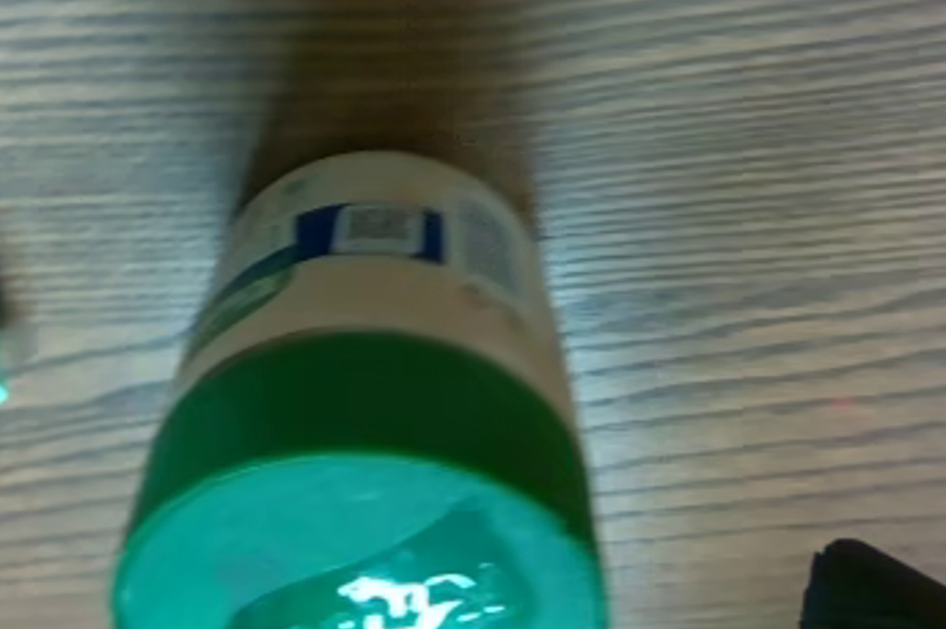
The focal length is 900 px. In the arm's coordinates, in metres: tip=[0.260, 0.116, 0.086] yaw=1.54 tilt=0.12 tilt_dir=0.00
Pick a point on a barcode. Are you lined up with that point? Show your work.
Barcode: pixel (375, 226)
Spot straight below the gripper: (381, 510)
Error right in the picture ~ -0.001 m
Error up in the picture ~ 0.010 m
Picture right, in the arm's axes = (cos(yaw), sin(yaw)) = (cos(1.54), sin(1.54)) = (0.031, 1.000)
Picture up, in the arm's axes = (-sin(yaw), cos(yaw)) = (-1.000, 0.031)
Move = error right * picture right + error up * picture up = -0.001 * (0.031, 1.000) + 0.010 * (-1.000, 0.031) = (-0.010, -0.001) m
New position = tip + move = (0.260, 0.116) + (-0.010, -0.001) = (0.250, 0.115) m
Length of the move = sqrt((-0.010)**2 + (-0.001)**2) = 0.010 m
Lined up (within 0.02 m)? 0.010 < 0.02, so yes
